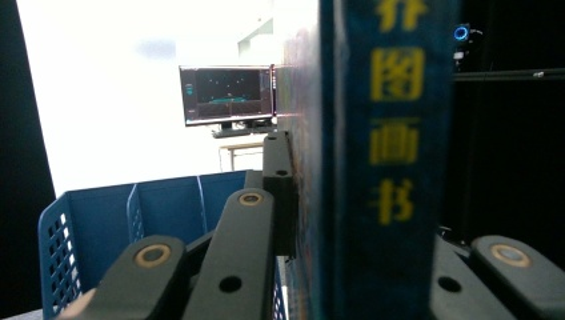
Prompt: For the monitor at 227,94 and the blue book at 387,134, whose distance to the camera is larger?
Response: the monitor

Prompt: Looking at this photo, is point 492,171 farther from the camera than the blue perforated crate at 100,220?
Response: yes

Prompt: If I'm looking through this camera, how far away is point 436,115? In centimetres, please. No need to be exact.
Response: 4 cm

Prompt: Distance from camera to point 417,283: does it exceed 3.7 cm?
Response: yes

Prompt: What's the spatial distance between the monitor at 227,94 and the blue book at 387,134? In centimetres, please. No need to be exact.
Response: 192 cm

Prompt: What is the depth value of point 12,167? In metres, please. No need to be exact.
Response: 1.04 m

